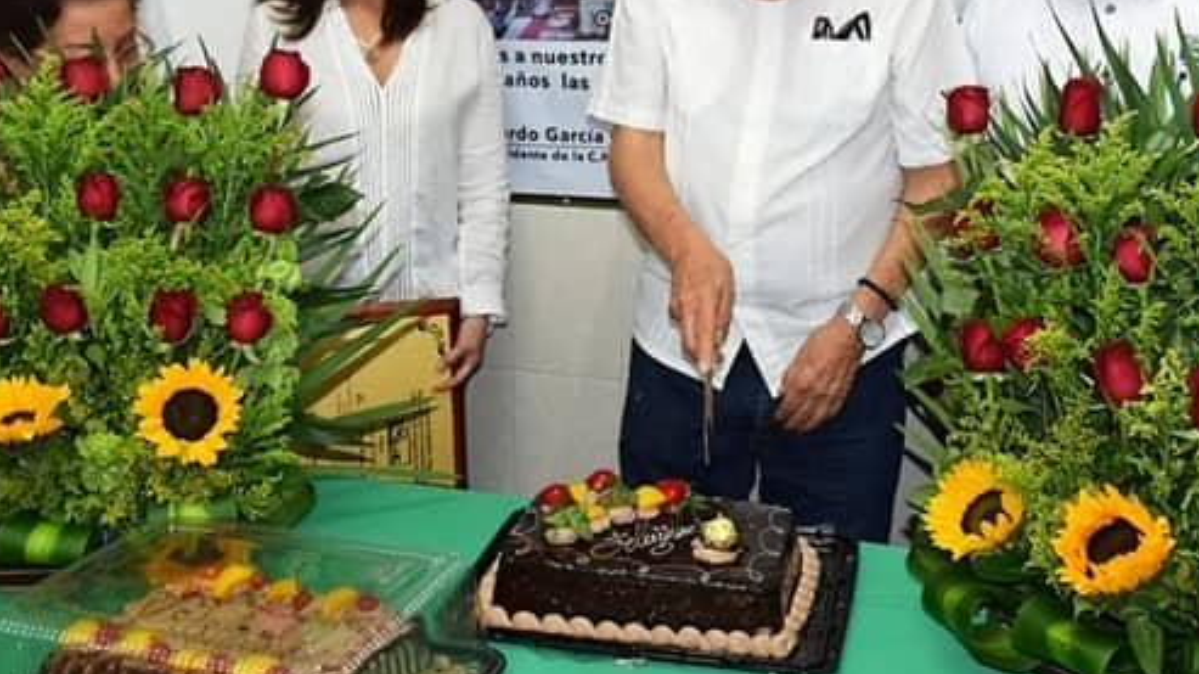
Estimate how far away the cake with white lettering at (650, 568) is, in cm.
147.6
